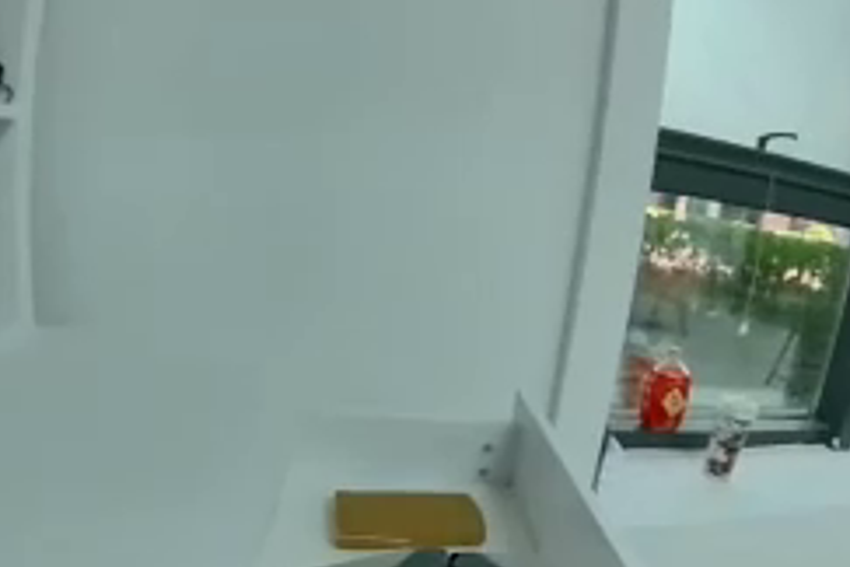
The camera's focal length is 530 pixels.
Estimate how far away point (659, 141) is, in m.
1.010
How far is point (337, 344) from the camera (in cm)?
73.0
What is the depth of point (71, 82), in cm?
56.4
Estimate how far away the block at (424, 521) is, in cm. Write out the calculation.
Actual span ~ 15.2 cm
Edge pixels: (330, 521), (484, 521)
Span in the image = 484 - 330 = 154 px
Distance from the camera = focal length * actual span / span in the image = 530 * 15.2 / 154 = 52.3 cm
